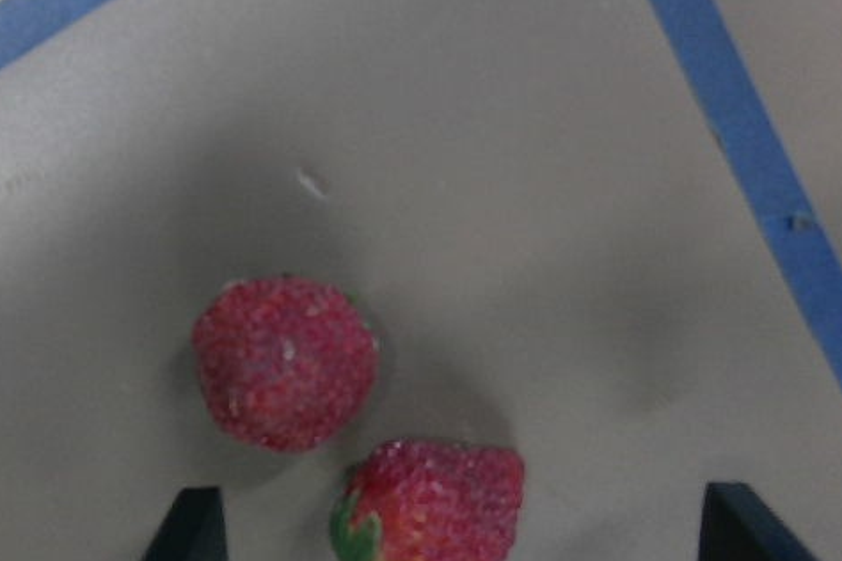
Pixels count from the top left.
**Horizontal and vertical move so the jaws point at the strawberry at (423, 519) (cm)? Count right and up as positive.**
(-0.7, 1.0)

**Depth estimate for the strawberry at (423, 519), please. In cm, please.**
13.8

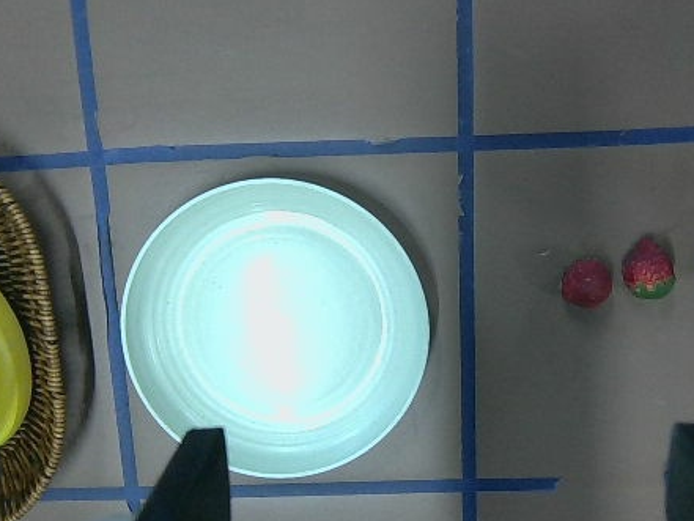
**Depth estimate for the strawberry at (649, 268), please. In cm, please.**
45.6

